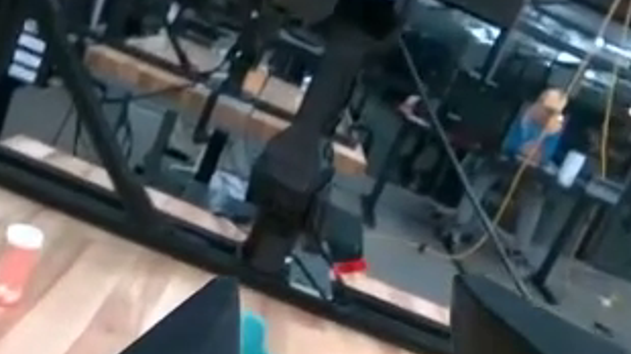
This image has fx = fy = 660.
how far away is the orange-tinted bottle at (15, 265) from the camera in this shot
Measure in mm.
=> It's about 501 mm away.
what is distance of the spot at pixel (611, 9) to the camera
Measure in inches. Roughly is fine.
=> About 167 in.
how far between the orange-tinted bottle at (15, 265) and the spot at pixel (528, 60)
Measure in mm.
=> It's about 4246 mm.
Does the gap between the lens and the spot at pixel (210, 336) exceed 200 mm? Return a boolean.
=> False
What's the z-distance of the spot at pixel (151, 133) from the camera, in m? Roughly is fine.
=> About 2.80 m from the camera.
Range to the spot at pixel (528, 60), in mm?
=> Depth: 4345 mm.
